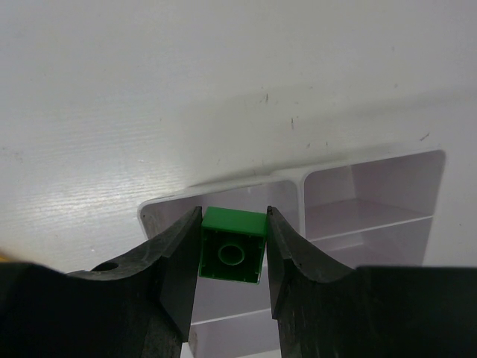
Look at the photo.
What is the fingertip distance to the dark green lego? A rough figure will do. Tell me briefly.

The dark green lego is 1 cm away.

